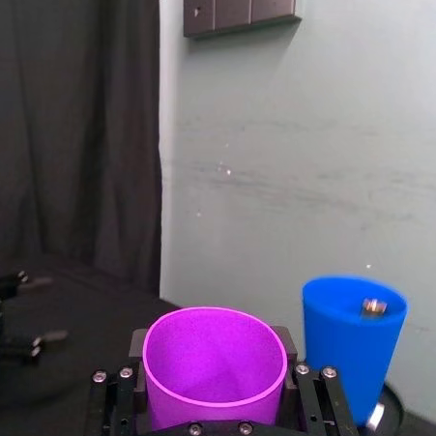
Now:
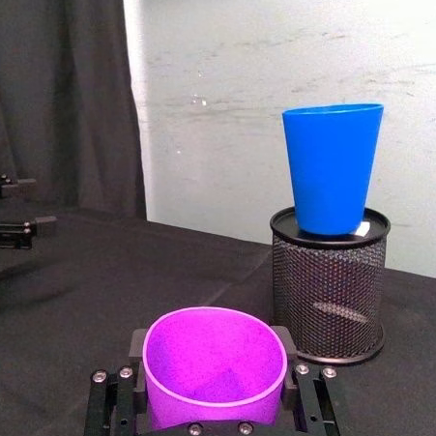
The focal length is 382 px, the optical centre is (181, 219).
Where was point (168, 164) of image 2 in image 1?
[187, 224]
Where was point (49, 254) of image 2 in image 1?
hidden
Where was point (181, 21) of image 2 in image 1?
[214, 91]
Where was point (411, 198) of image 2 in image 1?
[432, 304]
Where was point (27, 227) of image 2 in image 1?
[36, 347]
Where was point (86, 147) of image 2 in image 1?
[108, 201]
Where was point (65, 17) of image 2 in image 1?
[102, 78]
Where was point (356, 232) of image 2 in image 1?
[369, 423]
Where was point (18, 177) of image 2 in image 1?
[39, 227]
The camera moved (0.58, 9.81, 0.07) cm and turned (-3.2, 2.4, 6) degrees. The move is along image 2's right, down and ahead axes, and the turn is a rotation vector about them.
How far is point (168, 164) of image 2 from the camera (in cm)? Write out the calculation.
In image 1: (187, 224)
Lens distortion: small
Without the rotation = (187, 224) rotated by (3.2, -2.4, -6) degrees = (170, 203)
Parallax in y = 203 - 164 = 39 px
Pixels from centre = 203 - 219 = -16 px
Depth = (focal length * move down - pixels from centre * move ahead) / parallax = (382 * 9.81 - (-16) * 0.07) / 39 = (3747.42 - (-1.12)) / 39 = 3748.54 / 39 = 96.1 cm
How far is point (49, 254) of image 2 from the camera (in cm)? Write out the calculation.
In image 1: hidden, so can't triangulate
Estimated depth ~ 53.3 cm
